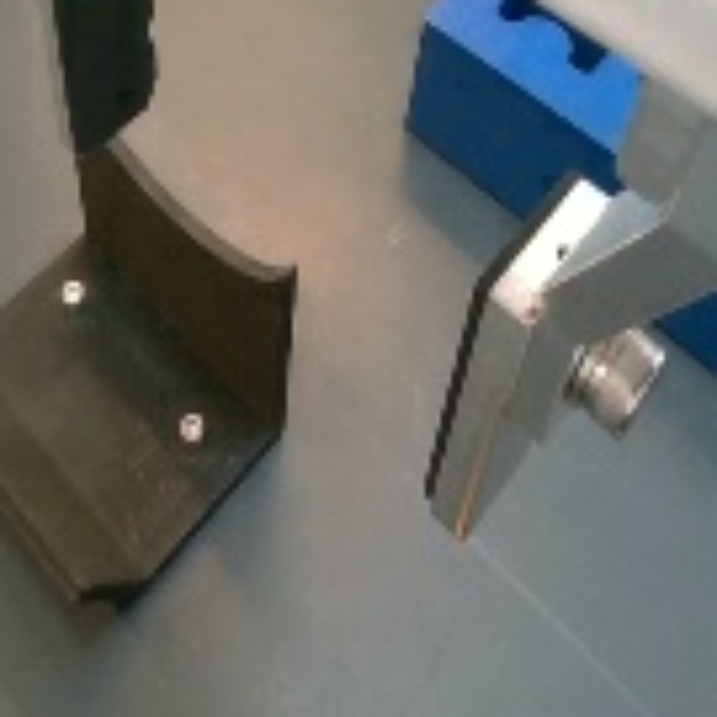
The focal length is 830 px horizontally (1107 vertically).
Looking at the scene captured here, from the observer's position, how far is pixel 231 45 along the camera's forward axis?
45.7 cm

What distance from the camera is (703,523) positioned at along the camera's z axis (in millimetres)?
351

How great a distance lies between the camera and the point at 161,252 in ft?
1.08

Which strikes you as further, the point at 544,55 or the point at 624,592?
the point at 544,55

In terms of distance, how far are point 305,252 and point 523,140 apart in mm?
106

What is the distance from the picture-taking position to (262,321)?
30.2cm

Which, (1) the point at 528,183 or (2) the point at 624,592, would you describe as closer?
(2) the point at 624,592

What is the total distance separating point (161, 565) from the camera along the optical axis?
11.94 inches

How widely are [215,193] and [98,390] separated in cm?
10.6

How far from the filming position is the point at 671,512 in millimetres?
352

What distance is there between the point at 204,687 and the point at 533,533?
0.14 meters

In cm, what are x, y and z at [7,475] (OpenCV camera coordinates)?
(-12.4, 3.1, 27.9)

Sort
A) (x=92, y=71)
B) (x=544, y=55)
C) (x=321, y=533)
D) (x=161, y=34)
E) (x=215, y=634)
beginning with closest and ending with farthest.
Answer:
1. (x=92, y=71)
2. (x=215, y=634)
3. (x=321, y=533)
4. (x=544, y=55)
5. (x=161, y=34)

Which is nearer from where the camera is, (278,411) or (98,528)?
(98,528)

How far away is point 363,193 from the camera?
416mm

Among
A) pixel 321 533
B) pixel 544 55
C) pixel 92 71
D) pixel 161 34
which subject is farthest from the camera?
pixel 161 34

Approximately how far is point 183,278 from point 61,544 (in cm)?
9.7

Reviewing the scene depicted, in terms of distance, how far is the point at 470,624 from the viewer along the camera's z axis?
12.43 inches

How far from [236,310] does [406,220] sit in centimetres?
12.7

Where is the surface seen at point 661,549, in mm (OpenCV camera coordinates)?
(117, 57, 343)

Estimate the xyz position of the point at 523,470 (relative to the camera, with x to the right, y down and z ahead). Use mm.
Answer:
(66, 35, 351)

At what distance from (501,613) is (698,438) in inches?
4.41

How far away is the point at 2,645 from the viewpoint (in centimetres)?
28.3
